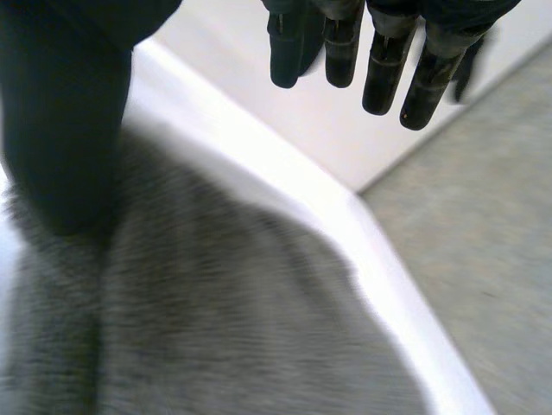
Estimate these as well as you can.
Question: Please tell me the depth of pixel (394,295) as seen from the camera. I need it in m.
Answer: 0.530 m

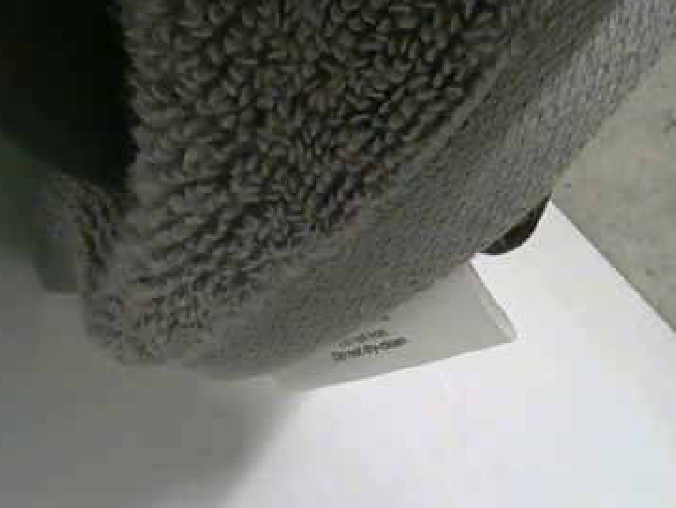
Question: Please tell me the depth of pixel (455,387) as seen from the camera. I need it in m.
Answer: 0.294 m

